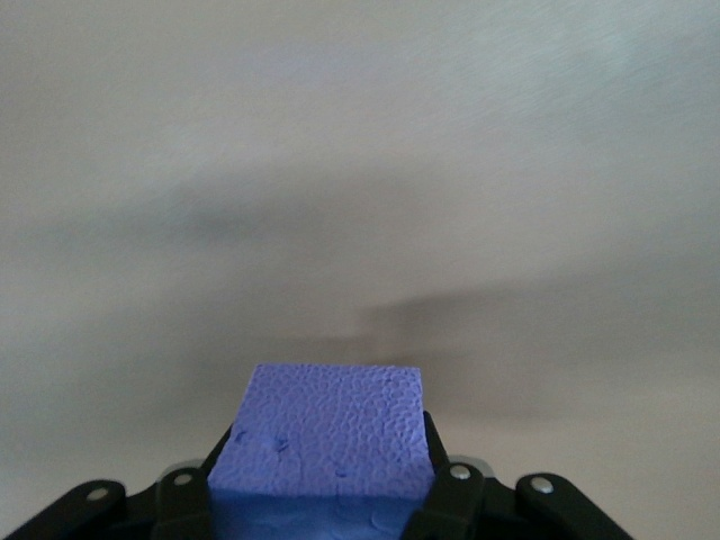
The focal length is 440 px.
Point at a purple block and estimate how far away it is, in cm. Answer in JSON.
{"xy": [318, 430], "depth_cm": 12.4}
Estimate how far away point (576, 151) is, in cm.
18.0
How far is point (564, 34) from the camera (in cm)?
16.7
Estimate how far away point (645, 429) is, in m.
0.214
